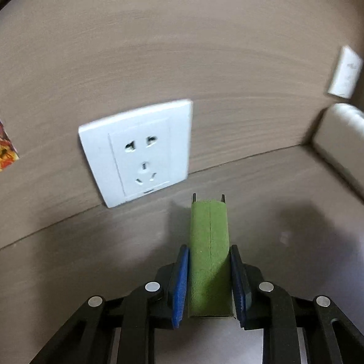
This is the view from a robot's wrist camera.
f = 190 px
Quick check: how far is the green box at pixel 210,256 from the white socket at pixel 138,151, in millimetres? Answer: 91
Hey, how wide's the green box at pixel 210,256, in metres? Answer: 0.022
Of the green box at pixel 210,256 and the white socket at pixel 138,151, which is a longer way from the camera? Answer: white socket
